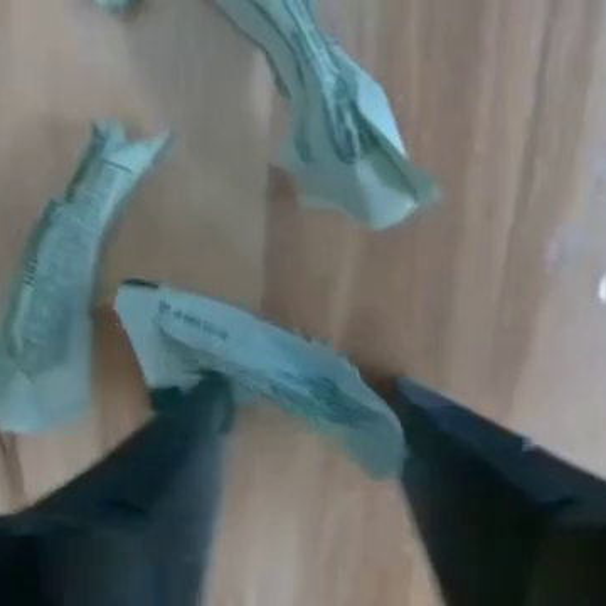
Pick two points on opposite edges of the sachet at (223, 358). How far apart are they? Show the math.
Real size ≈ 5.4 cm
Opposite edges: (118, 316), (402, 430)
Size in pixels = sqrt((402 - 118)^2 + (430 - 316)^2) = 306 px
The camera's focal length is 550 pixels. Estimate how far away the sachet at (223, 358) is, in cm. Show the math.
Depth = focal length * real size / size in pixels = 550 * 5.4 / 306 = 9.7 cm
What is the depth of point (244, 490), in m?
0.108
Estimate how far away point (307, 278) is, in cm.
9.7
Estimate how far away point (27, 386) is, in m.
0.098
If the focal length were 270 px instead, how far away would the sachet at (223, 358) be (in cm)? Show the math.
Depth = focal length * real size / size in pixels = 270 * 5.4 / 306 = 4.8 cm
